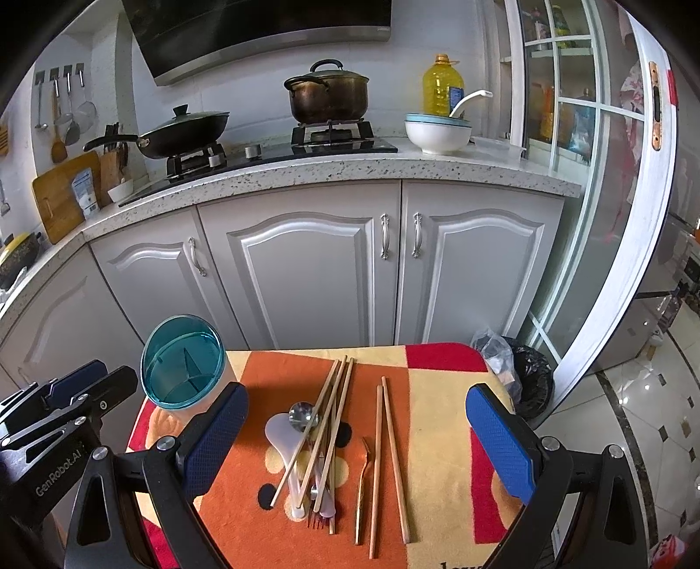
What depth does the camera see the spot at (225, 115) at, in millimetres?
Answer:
I'd estimate 592 millimetres.
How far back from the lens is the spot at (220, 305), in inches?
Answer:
It's about 26.5 inches away.
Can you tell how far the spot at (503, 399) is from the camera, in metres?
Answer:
0.335 metres or so.
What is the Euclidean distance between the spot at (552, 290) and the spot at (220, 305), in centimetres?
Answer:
Best guess: 97.3 centimetres.
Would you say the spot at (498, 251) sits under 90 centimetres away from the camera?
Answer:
yes
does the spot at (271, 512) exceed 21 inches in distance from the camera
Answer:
no
